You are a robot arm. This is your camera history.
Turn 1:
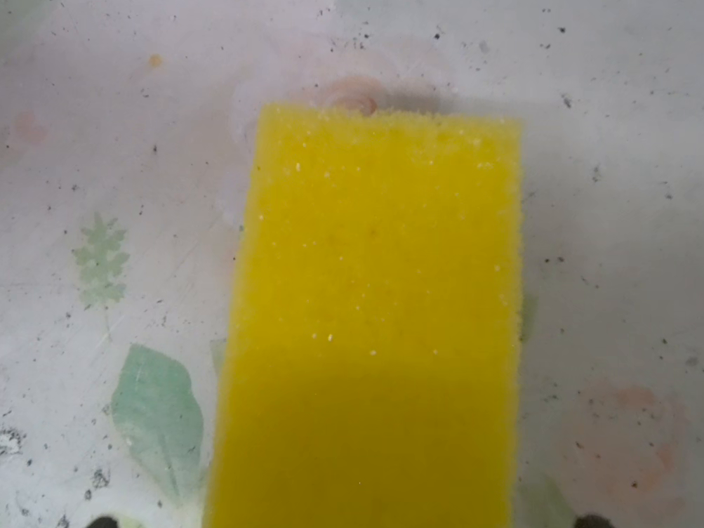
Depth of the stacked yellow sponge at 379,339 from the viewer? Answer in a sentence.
It's roughly 10.8 cm from the lens.
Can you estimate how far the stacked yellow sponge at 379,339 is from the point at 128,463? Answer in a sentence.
My estimate is 11.4 cm.
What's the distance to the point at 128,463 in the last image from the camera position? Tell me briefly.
About 16.5 cm from the camera.
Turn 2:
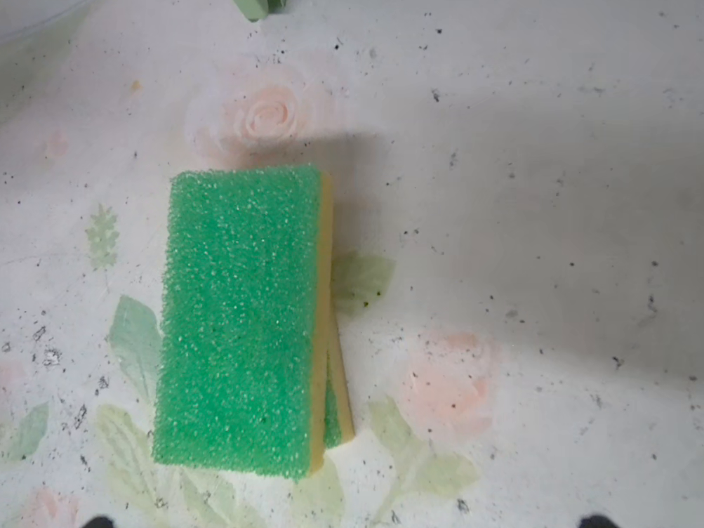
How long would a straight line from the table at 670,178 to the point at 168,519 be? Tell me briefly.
About 27.2 cm, straight-line.
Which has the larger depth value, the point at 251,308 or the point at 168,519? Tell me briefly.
The point at 168,519, I'd say.
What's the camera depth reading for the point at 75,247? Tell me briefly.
26.8 cm from the camera.
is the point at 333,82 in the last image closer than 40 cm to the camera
Yes
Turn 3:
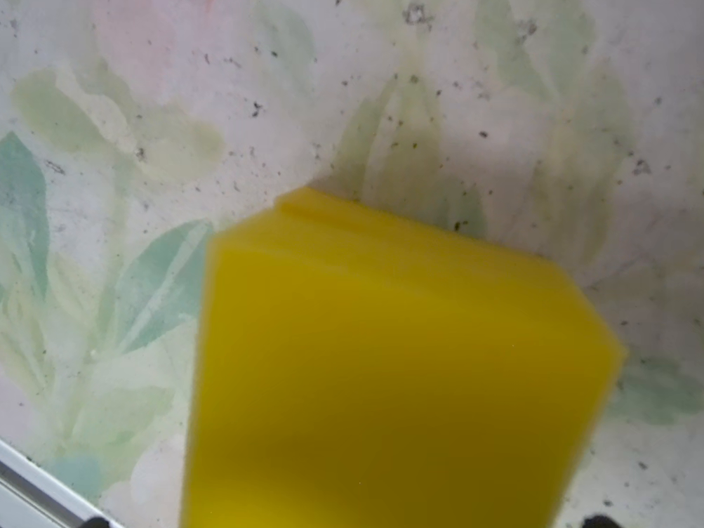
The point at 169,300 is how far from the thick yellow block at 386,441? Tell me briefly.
Estimated: 9.3 cm.
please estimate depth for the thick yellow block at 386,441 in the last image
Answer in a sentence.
It's roughly 8.3 cm from the lens.
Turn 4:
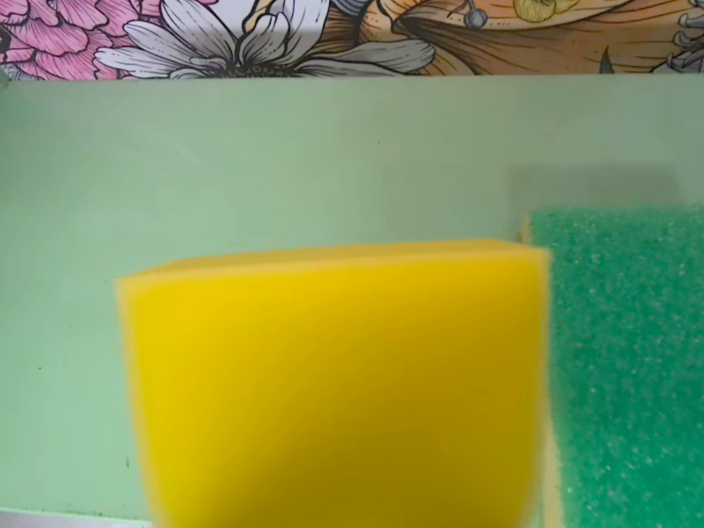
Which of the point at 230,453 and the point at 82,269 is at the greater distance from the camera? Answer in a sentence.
That's the point at 82,269.
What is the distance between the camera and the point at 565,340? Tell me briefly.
About 16.4 cm.
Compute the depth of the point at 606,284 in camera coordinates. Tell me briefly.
17.0 cm, roughly.
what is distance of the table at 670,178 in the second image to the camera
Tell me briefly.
Estimated at 19.8 cm.
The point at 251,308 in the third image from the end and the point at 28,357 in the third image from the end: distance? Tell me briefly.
Around 16.5 cm, point to point.
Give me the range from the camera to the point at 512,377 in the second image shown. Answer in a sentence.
It's roughly 20.2 cm from the lens.
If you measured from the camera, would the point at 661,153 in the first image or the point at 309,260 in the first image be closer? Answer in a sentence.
The point at 309,260 in the first image is closest.
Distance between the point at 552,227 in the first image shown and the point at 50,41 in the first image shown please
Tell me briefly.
Looks like 22.5 cm.
